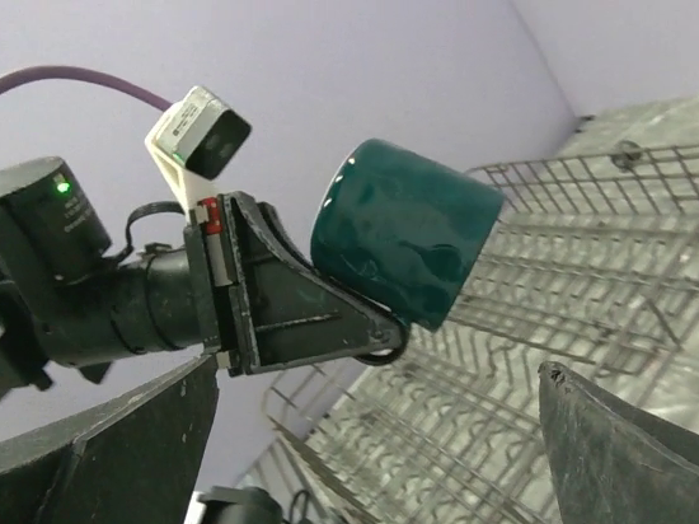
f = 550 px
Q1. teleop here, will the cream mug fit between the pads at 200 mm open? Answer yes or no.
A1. I can't answer that: there isn't a cream mug in the photo.

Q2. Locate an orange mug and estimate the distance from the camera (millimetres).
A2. The camera can't see the orange mug from here.

